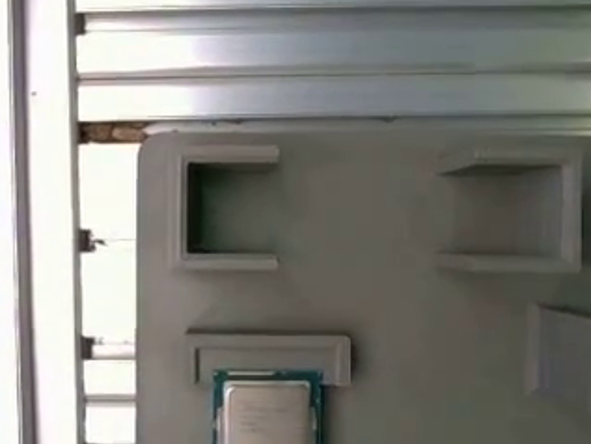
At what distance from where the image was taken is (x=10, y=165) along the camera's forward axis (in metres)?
0.263

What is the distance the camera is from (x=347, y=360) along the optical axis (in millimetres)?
257

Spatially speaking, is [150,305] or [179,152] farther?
[150,305]

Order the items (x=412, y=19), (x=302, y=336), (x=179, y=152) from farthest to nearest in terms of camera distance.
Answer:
(x=412, y=19), (x=302, y=336), (x=179, y=152)

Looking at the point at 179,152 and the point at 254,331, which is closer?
the point at 179,152

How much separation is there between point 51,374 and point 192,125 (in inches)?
4.20

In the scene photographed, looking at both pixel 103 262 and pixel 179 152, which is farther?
pixel 103 262

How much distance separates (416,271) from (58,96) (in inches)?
5.71

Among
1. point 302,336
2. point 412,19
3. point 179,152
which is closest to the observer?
point 179,152

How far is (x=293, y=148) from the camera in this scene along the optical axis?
0.268m

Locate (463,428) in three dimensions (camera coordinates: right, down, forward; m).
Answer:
(0.060, 0.075, 0.274)

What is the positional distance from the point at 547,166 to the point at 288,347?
10.3 cm

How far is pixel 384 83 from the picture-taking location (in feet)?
0.915

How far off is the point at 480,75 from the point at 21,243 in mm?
180

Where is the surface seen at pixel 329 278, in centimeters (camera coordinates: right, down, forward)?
(1.1, 2.1, 26.8)

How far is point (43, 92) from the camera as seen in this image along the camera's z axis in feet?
0.873

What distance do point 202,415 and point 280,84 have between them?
0.405ft

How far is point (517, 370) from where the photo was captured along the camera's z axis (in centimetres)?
27.6

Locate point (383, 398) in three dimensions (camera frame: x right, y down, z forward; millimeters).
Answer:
(31, 64, 270)

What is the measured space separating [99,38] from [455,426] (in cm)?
19.2

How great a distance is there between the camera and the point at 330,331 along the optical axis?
10.56 inches

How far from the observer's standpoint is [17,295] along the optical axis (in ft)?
0.862

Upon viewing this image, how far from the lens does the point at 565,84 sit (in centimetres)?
28.6
